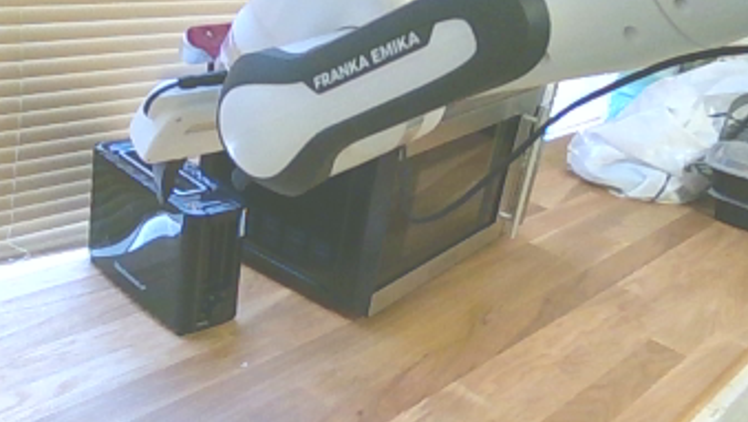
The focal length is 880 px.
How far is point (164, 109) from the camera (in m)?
0.697
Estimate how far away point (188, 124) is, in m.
0.716
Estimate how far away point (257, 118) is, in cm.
56.0
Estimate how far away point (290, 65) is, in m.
0.544
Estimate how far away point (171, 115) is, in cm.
69.5
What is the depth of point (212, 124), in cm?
74.1
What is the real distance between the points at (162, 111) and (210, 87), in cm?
4.4
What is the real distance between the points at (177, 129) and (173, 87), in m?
0.042
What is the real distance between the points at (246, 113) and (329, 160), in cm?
6.2
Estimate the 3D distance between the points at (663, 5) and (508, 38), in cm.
7.5
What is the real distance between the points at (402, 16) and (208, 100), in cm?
26.7
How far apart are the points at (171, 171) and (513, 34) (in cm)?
42.0
